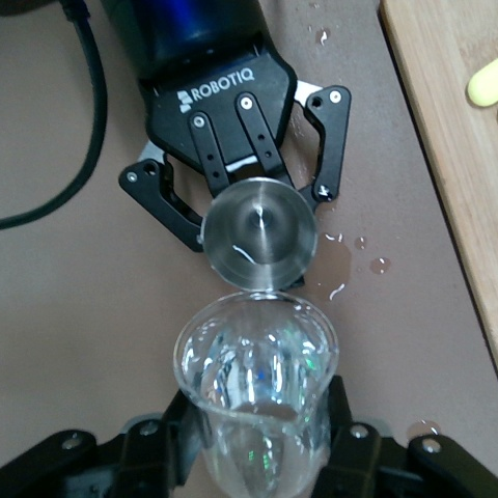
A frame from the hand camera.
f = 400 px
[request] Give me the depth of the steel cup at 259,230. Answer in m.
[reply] It's roughly 0.161 m from the lens.
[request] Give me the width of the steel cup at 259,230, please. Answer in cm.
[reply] That'd be about 4.7 cm.
